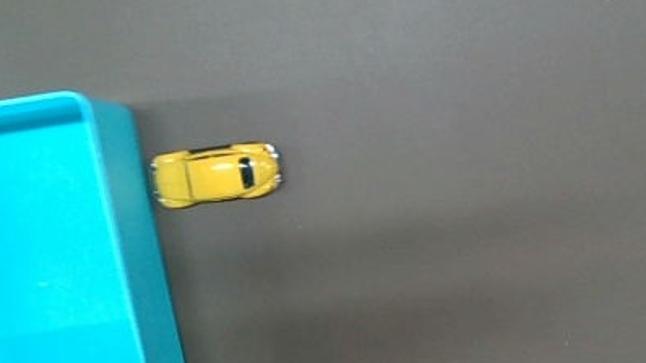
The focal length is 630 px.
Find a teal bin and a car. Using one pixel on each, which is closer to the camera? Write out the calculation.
Teal bin: pixel (15, 339), depth: about 56.2 cm
Car: pixel (242, 170), depth: about 51.0 cm
Compare the depths: 51.0 < 56.2
Answer: car
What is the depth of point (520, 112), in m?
0.527
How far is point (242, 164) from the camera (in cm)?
50.9
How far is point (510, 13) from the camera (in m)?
0.511
